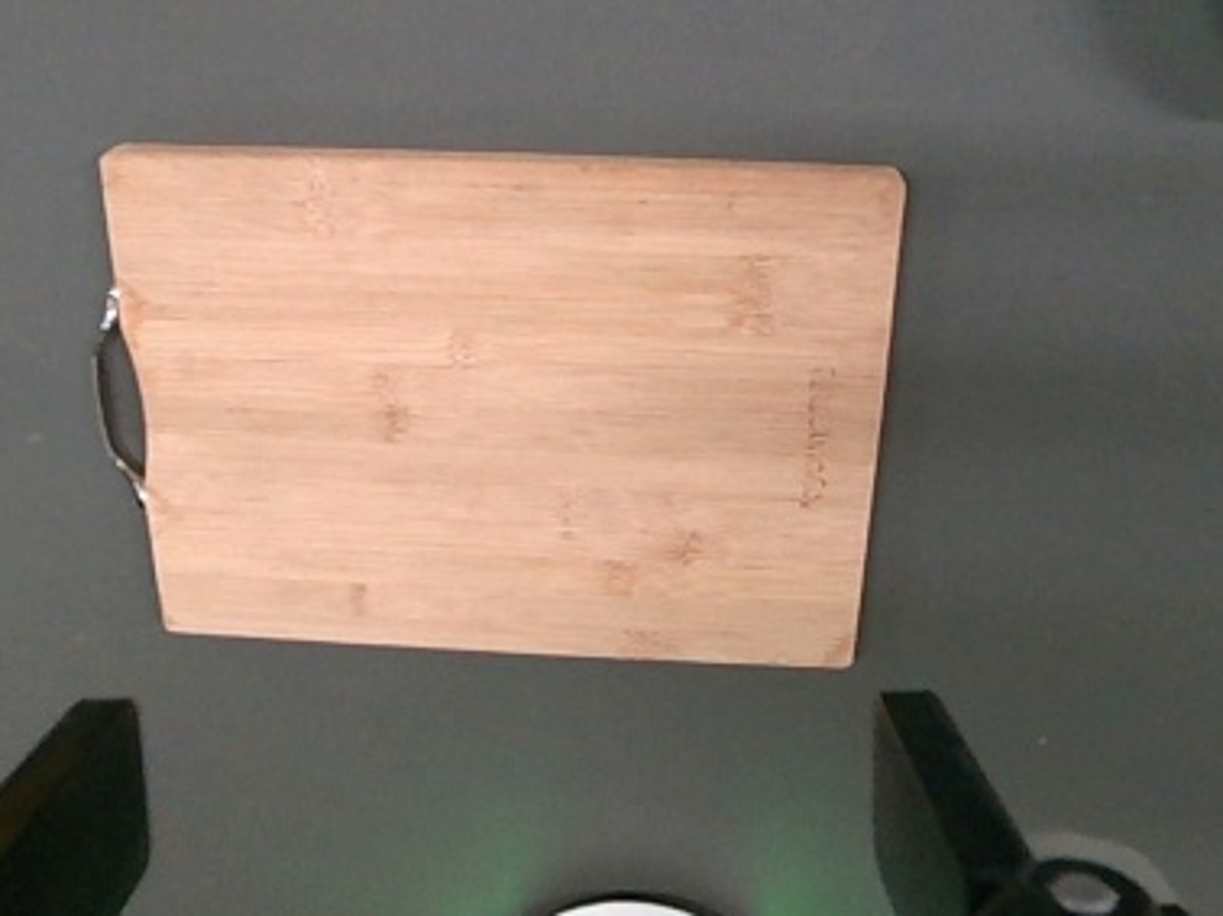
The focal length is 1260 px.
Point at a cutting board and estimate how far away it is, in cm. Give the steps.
Pixel: (503, 402)
Endpoints: (139, 395), (883, 418)
Apparent span = √((883 − 139)² + (418 − 395)²) = 744 px
Real span ≈ 32.8 cm
Distance = focal length × real span / apparent span = 1260 × 32.8 / 744 = 55.5 cm
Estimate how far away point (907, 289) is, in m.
0.528
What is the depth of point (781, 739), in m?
0.614
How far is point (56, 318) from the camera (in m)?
0.562
